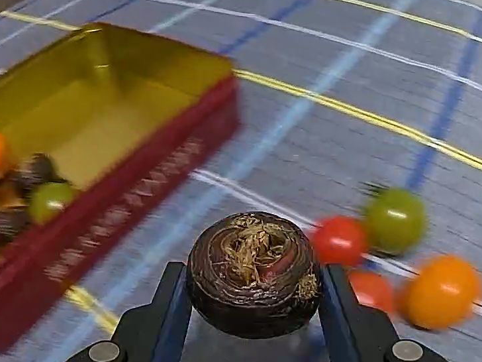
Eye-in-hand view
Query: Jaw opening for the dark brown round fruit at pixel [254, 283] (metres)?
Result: 0.036 m wide.
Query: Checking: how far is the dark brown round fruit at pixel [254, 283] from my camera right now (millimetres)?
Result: I'd say 103 mm.
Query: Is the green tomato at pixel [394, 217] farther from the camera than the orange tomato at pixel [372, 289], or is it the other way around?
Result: The farther one is the green tomato.
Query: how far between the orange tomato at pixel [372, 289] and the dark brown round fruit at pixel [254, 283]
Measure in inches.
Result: My estimate is 3.4 in.
